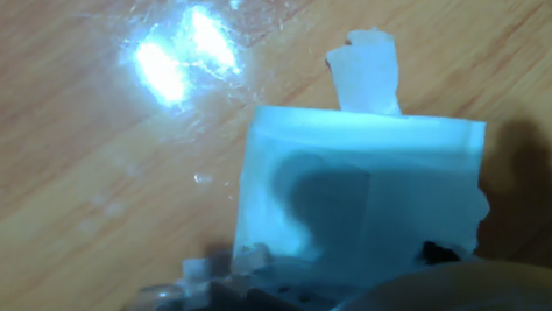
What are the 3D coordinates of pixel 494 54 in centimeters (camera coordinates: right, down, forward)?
(11.2, -5.2, 27.5)

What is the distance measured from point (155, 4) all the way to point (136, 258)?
0.431 feet

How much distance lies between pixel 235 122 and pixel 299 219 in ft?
0.195

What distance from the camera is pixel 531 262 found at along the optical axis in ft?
0.939

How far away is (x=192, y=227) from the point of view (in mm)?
275

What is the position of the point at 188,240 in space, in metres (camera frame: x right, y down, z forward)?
(-0.046, 0.044, 0.276)

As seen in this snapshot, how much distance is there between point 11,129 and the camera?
265mm

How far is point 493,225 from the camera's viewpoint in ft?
0.930

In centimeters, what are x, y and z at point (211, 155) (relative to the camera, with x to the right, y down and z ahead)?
(-3.4, 0.0, 27.2)

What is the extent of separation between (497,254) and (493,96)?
83 mm

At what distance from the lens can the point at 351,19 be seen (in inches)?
10.62

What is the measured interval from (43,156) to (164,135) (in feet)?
0.207

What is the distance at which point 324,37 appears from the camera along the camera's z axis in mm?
270

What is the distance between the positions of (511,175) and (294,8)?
0.142 m

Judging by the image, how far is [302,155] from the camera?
0.270 m

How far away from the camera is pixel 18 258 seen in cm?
27.1

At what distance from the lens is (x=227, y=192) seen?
0.274 meters

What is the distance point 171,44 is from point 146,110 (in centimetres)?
3.6
